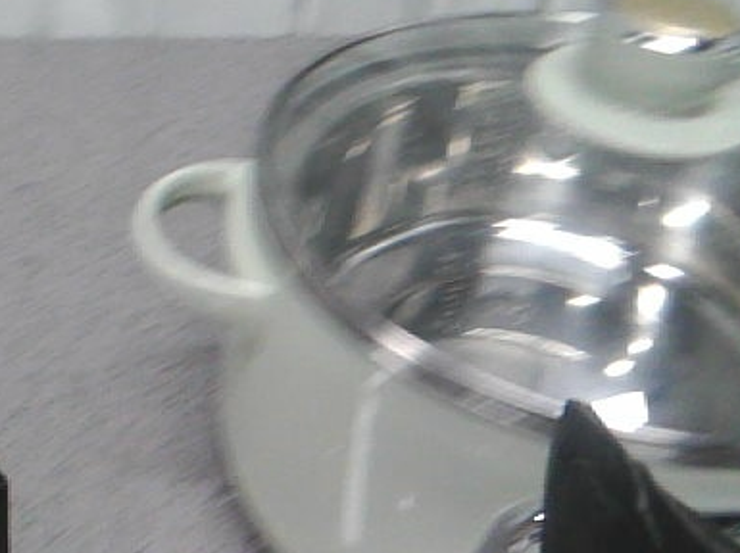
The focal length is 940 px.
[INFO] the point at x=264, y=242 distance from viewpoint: 28.5 cm.
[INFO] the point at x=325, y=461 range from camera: 27.9 cm.
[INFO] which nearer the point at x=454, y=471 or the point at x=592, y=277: The point at x=454, y=471.
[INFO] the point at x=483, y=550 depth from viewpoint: 25.7 cm.
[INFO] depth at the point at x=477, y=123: 40.9 cm.
